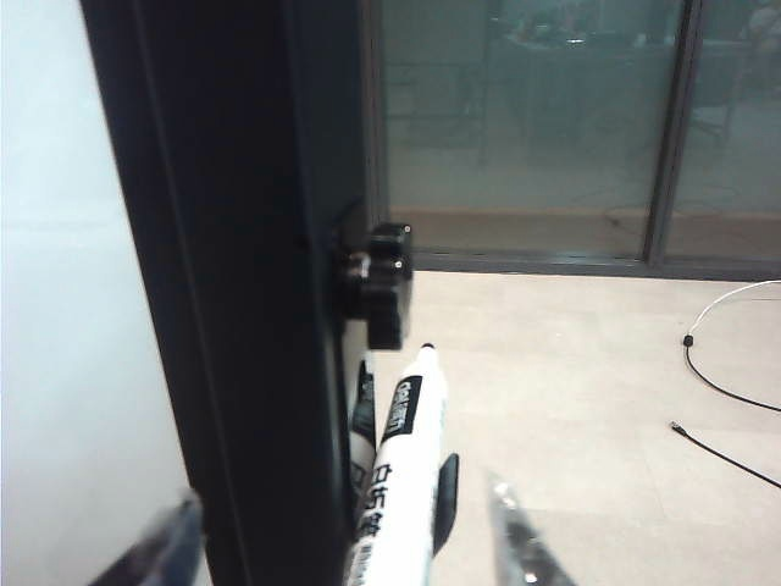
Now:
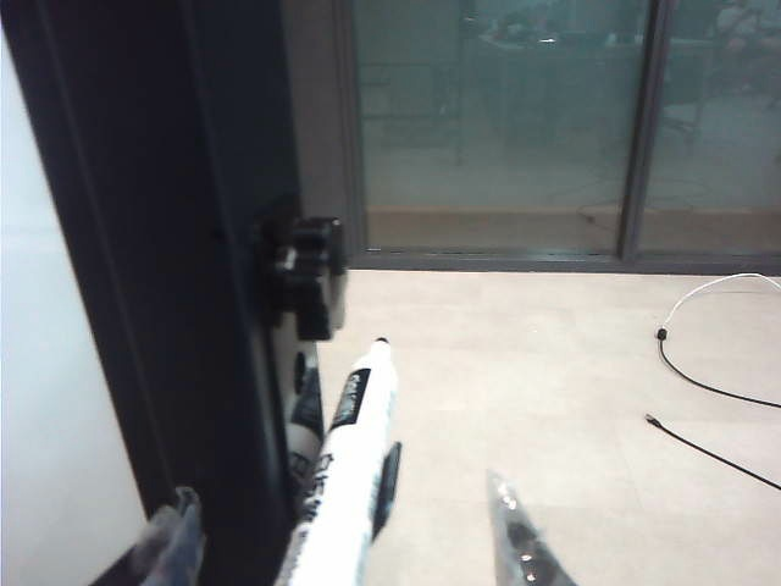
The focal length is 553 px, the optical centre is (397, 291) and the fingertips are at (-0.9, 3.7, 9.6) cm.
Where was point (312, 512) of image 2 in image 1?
[374, 525]
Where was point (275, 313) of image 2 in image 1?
[344, 321]
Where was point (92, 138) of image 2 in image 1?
[174, 138]
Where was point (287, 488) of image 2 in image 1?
[348, 499]
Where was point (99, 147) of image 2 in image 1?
[182, 148]
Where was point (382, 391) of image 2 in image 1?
[434, 399]
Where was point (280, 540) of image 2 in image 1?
[338, 551]
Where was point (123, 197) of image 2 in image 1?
[205, 200]
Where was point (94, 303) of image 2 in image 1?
[157, 294]
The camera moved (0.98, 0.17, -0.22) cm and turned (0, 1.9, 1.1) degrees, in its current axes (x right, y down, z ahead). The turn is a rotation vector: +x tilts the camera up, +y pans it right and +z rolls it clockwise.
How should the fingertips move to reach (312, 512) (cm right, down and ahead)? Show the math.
Same point in image 1: (374, 525)
Lens distortion: small
Without the rotation = (374, 525) rotated by (0, -1.9, -1.1) degrees = (360, 526)
Shift in x = 360 - 312 = 48 px
Pixels from centre = 360 - 397 = -37 px
Depth = (focal length · move right - pixels from centre · move ahead) / shift = (553 · 0.98 - (-37) · (-0.22)) / 48 = (541.94 - 8.14) / 48 = 533.8 / 48 = 11.1 cm
Right of the camera = (x - centre x) · depth / focal length = (312 - 397) · 11.1 / 553 = -1.7 cm
Down from the camera = (y - centre y) · depth / focal length = (512 - 291) · 11.1 / 553 = 4.4 cm
Offset = (right, down, depth) - fingertips = (-1.7, 4.4, 11.1) - (-0.9, 3.7, 9.6) = (-0.8, 0.7, 1.5) cm
Would the fingertips close on that exact spot? maybe
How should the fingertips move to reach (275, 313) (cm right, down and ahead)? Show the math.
Same point in image 1: (344, 321)
Lens distortion: small
Without the rotation = (344, 321) rotated by (0, -1.9, -1.1) degrees = (326, 322)
Shift in x = 326 - 275 = 51 px
Pixels from centre = 326 - 397 = -71 px
Depth = (focal length · move right - pixels from centre · move ahead) / shift = (553 · 0.98 - (-71) · (-0.22)) / 51 = (541.94 - 15.62) / 51 = 526.32 / 51 = 10.3 cm
Right of the camera = (x - centre x) · depth / focal length = (275 - 397) · 10.3 / 553 = -2.3 cm
Down from the camera = (y - centre y) · depth / focal length = (313 - 291) · 10.3 / 553 = 0.4 cm
Offset = (right, down, depth) - fingertips = (-2.3, 0.4, 10.3) - (-0.9, 3.7, 9.6) = (-1.4, -3.3, 0.7) cm
Would the fingertips close on that exact spot? no
